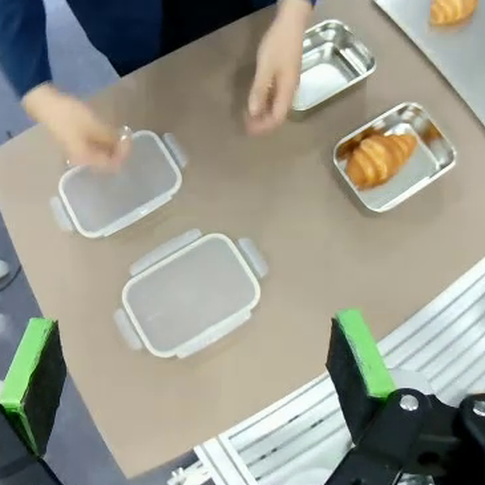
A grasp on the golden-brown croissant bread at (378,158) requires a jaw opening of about 0.073 m.
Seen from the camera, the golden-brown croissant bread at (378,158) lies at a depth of 0.696 m.
